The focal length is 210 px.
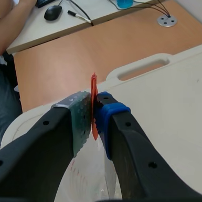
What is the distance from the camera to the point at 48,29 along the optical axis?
33.08 inches

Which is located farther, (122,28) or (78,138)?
(122,28)

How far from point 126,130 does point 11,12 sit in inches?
36.39

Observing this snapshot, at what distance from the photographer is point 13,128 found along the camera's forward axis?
0.347m

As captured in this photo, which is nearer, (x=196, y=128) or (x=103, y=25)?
(x=196, y=128)

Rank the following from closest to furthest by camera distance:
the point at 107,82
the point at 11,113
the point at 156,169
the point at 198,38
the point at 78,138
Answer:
1. the point at 156,169
2. the point at 78,138
3. the point at 107,82
4. the point at 198,38
5. the point at 11,113

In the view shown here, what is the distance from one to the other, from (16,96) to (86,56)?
50.4 centimetres

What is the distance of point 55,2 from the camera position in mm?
948

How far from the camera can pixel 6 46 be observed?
81.0cm

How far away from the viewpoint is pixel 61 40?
0.808 metres

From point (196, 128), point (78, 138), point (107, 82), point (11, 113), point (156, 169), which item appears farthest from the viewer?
point (11, 113)

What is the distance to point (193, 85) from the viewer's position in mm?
339

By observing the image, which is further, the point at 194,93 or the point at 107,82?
the point at 107,82

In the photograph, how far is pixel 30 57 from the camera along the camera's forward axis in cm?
78.0

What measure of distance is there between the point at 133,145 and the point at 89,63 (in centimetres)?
66.0

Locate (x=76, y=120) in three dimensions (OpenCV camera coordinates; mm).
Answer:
(-13, 11, 111)

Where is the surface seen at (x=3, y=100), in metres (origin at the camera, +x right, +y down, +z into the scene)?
(-0.444, -0.005, 0.965)

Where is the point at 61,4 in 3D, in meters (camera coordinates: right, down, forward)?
(-0.181, -0.437, 0.929)

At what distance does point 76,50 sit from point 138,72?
43.0cm

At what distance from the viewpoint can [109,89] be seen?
357 mm

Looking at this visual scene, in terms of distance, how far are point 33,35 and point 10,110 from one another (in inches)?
14.46

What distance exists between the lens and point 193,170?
268 millimetres

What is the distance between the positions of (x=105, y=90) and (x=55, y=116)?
0.863 feet
